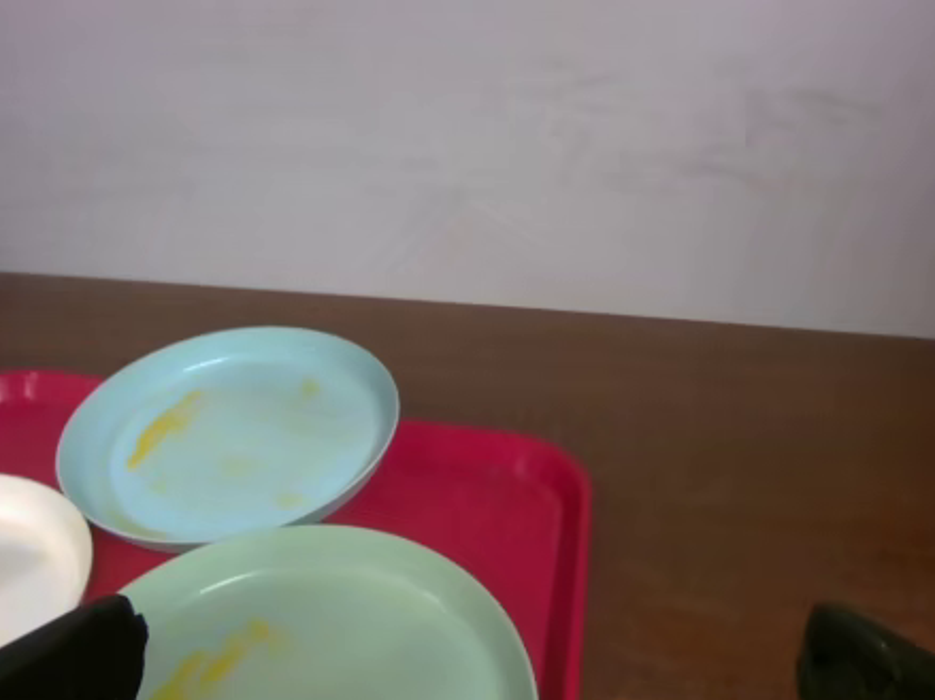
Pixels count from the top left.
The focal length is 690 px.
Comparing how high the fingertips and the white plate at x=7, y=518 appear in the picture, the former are lower.
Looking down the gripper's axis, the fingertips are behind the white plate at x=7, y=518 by 21.2 centimeters.
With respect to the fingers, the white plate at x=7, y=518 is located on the left.
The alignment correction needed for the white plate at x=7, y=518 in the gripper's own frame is 23.3 centimeters to the left and 13.6 centimeters down.
